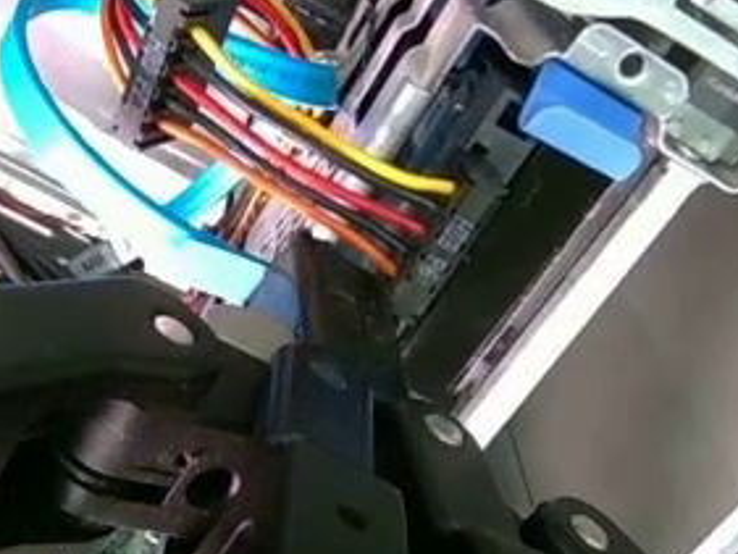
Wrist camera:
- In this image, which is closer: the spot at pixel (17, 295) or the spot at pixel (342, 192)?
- the spot at pixel (17, 295)
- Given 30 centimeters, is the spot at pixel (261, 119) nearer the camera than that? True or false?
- true
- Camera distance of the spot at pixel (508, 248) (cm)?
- 16.4 centimeters
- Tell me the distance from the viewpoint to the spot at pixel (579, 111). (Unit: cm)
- 14.5 centimeters
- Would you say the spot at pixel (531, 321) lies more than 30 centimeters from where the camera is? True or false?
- false
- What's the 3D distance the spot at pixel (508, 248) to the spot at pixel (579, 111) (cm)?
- 2.7 centimeters
